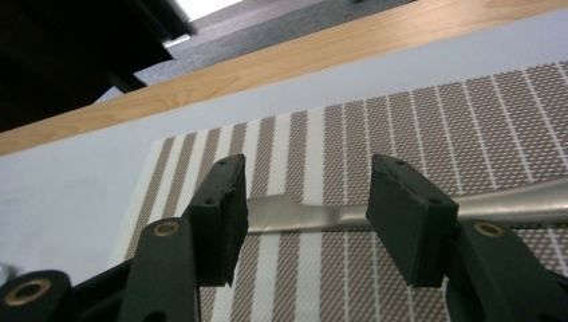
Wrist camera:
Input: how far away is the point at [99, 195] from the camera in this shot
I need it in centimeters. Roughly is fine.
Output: That's 24 centimeters.
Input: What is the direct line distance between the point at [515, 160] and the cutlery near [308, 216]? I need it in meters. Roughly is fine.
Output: approx 0.09 meters
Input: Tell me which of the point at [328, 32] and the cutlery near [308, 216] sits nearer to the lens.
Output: The cutlery near [308, 216].
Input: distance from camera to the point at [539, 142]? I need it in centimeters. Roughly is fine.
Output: Roughly 12 centimeters.
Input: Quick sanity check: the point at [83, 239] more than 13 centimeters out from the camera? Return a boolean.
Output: True
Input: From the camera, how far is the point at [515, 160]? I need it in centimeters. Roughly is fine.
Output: That's 12 centimeters.
